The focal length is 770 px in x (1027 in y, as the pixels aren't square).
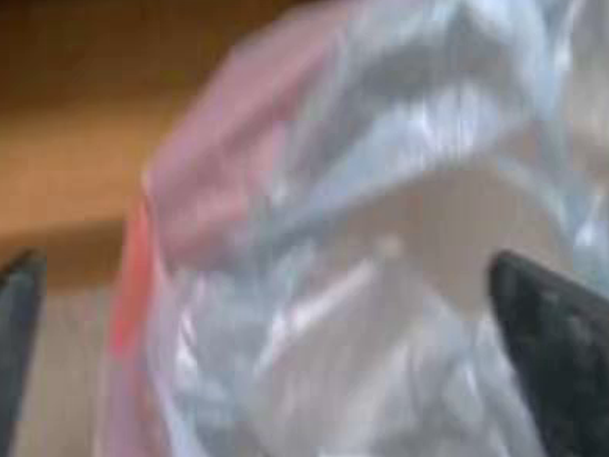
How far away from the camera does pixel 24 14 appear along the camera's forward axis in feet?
1.878

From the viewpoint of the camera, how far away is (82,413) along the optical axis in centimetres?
48.6

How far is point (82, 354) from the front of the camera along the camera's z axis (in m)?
0.506

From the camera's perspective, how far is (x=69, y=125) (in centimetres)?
52.0

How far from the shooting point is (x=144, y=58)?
564 mm

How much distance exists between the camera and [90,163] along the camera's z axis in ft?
1.661
